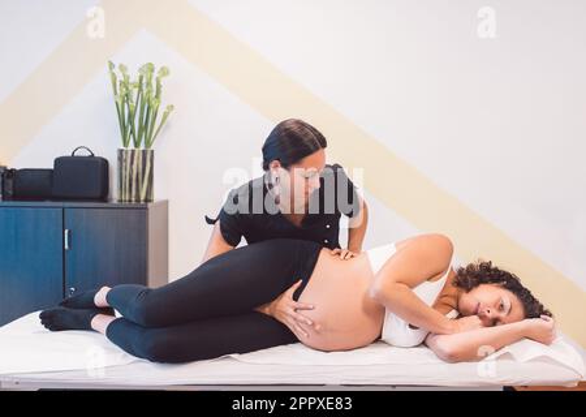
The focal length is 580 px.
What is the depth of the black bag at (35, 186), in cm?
268.2
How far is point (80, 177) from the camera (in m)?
2.641
